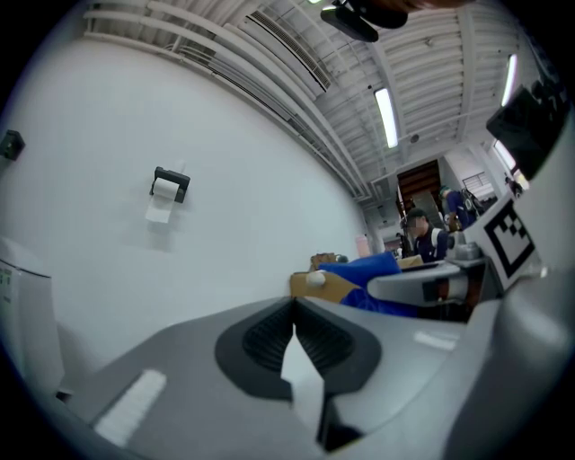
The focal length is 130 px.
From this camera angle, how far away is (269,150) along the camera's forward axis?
128.8 centimetres

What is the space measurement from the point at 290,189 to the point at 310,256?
0.707m

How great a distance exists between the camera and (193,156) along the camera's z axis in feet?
2.199

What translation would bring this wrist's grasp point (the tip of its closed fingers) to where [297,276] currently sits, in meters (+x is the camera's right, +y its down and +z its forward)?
(0.049, 0.275, 0.807)

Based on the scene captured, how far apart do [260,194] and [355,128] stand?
2.374 m

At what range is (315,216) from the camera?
5.218ft

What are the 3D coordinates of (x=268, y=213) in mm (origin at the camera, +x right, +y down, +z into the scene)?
(-165, -124, 1024)

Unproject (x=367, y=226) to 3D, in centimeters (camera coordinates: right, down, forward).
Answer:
(261.6, -8.9, 422.1)

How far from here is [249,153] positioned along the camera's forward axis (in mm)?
1050

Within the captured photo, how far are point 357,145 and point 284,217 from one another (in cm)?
251.4

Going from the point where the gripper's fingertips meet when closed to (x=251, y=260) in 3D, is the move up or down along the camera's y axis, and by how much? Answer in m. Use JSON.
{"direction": "down", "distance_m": 0.139}

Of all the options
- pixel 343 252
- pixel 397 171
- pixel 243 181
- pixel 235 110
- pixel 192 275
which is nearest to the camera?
pixel 192 275

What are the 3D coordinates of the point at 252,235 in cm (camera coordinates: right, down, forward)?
(-24.3, 4.1, 85.3)

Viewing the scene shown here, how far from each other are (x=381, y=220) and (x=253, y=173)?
5.360 metres

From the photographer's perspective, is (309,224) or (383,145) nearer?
(309,224)

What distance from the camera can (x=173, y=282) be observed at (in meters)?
0.463

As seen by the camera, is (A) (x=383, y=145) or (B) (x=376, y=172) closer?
(A) (x=383, y=145)

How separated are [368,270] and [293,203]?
47.74 inches

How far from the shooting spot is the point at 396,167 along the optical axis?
2889 millimetres

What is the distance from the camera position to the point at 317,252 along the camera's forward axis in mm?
1393

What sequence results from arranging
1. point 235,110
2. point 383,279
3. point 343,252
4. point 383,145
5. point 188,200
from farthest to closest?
point 383,145
point 343,252
point 235,110
point 188,200
point 383,279

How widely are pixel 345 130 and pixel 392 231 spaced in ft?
13.936

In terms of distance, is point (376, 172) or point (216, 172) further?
point (376, 172)

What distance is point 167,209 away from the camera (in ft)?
1.566

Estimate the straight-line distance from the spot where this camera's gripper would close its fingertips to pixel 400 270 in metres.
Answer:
0.120

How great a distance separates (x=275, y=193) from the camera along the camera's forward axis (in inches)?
45.37

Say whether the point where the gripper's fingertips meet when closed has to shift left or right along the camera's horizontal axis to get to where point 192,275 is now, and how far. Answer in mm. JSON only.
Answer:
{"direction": "left", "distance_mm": 460}
